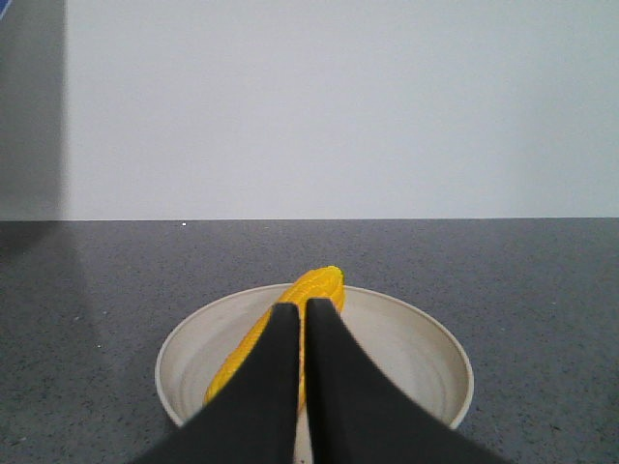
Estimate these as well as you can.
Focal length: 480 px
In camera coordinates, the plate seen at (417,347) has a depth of 35.8 cm.
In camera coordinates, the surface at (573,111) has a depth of 62.6 cm.
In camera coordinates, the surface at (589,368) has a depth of 36.9 cm.
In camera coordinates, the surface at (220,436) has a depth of 6.5 cm.
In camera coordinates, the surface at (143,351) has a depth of 37.3 cm.
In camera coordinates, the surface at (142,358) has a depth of 36.5 cm.
